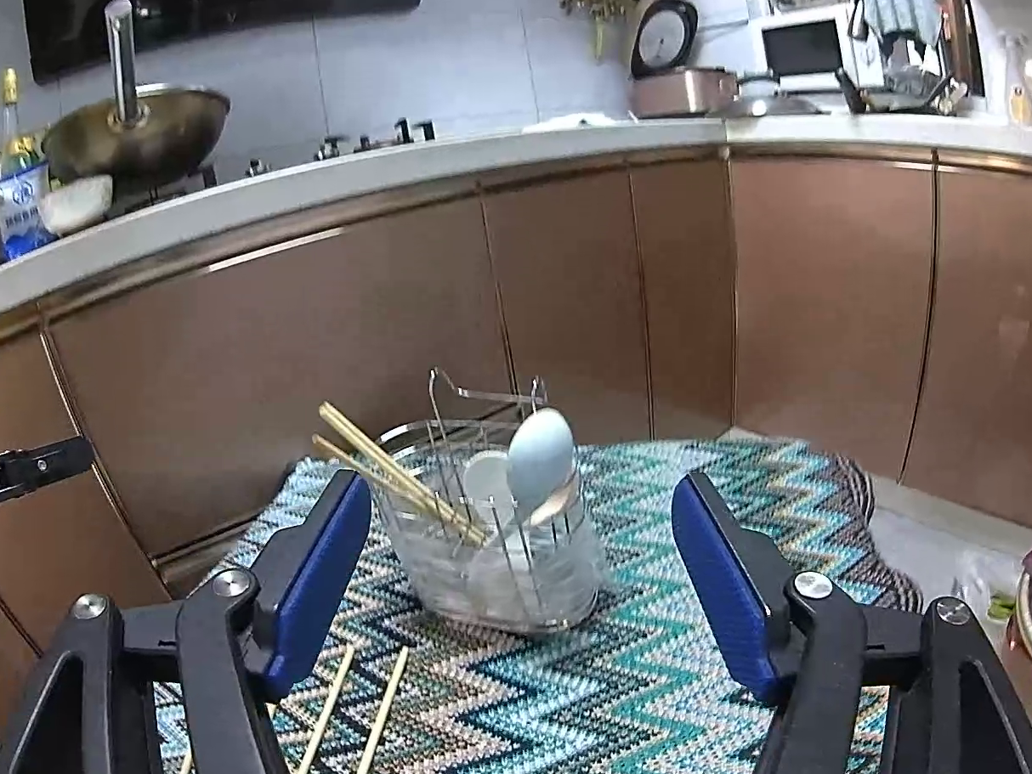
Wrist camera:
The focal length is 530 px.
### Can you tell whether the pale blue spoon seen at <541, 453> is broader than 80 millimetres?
No.

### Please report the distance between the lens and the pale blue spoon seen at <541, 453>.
Approximately 267 millimetres.

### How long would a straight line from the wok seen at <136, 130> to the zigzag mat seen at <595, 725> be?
Around 790 millimetres.

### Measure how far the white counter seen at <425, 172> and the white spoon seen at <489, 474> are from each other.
My estimate is 422 millimetres.

